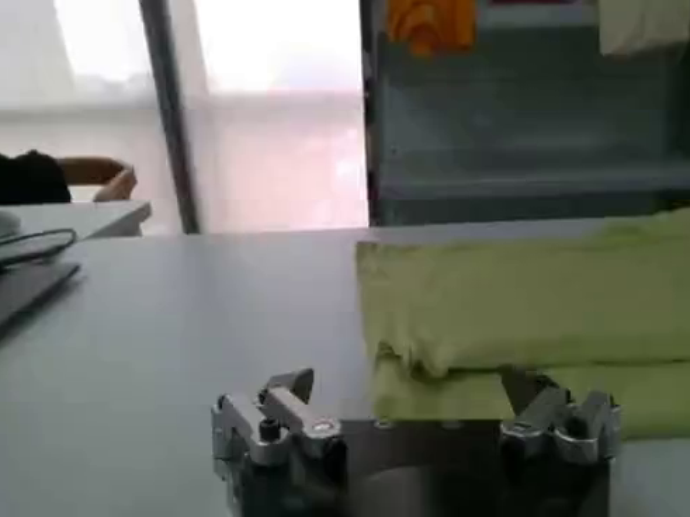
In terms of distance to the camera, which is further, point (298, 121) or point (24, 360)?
point (298, 121)

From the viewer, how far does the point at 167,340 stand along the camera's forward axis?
1.104 ft

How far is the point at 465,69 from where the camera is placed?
1330 millimetres

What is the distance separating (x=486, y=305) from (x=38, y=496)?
28.5 centimetres

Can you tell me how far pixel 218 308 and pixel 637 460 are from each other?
30.0cm

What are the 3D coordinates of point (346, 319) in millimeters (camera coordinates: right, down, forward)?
(2, 45, 345)

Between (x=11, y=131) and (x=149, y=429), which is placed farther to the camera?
(x=11, y=131)

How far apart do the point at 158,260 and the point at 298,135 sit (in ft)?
4.00

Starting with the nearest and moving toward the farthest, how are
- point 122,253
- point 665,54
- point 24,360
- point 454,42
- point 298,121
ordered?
point 24,360, point 122,253, point 454,42, point 665,54, point 298,121

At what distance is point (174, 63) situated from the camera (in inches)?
63.83

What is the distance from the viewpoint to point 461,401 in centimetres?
24.6

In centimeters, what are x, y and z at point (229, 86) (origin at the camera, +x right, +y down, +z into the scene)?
(-38.9, -58.6, 161.9)

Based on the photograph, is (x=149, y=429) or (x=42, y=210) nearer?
(x=149, y=429)

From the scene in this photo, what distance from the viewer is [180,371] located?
298mm

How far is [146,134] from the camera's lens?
172.4 cm

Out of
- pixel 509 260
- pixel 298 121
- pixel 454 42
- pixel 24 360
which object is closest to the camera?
pixel 24 360

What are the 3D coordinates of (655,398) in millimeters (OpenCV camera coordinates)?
(166, 75, 232)

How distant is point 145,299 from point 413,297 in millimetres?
226

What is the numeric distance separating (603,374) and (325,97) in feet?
4.83

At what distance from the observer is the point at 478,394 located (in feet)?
0.82

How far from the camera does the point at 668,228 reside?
484 mm

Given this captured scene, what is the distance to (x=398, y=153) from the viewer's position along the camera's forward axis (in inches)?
55.85

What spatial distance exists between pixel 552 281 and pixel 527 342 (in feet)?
0.36
